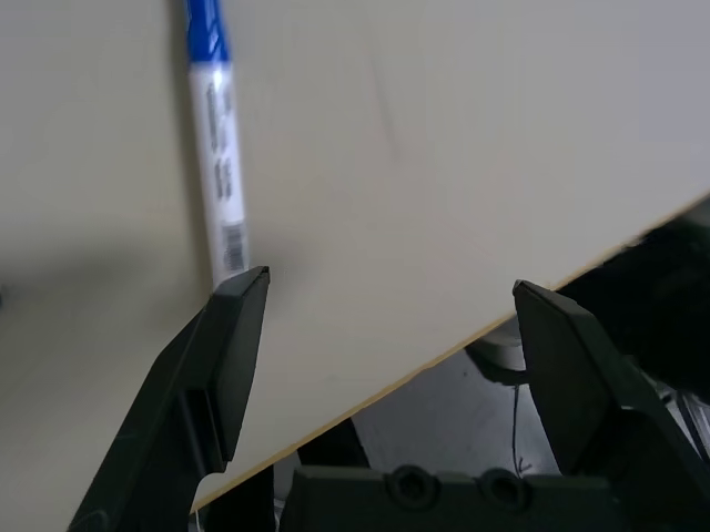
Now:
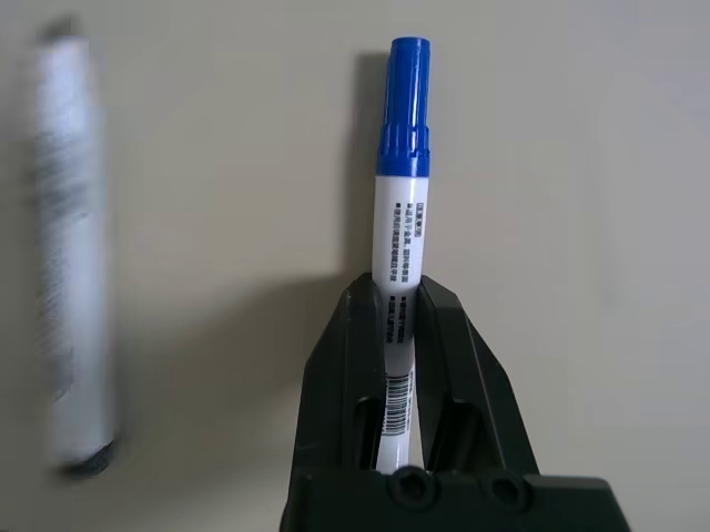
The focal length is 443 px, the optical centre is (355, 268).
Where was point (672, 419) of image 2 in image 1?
[461, 254]
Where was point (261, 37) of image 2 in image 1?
out of view
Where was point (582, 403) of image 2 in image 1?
[397, 245]
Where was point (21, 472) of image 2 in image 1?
out of view
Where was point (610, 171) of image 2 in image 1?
[401, 62]
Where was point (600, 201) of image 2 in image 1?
[395, 86]
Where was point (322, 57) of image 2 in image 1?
out of view
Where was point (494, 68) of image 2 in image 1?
out of view
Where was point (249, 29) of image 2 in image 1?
out of view
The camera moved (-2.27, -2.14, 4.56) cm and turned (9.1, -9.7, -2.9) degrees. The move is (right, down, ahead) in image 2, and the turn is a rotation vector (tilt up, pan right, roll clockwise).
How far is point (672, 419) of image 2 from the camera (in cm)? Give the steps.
Same point in image 1: (461, 254)
Lens distortion: small
Without the rotation = (461, 254) rotated by (-9.1, 9.7, 2.9) degrees = (545, 334)
Disparity in x = 545 - 672 = -127 px
Pixels from centre = 545 - 355 = 190 px
Depth = (focal length * move right - pixels from centre * move ahead) / disparity = (443 * (-2.27) - 190 * 4.56) / (-127) = (-1005.61 - 866.4) / (-127) = -1872.01 / (-127) = 14.7 cm
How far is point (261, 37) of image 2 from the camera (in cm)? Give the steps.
Same point in image 1: out of view, so can't triangulate
Depth: about 10.9 cm
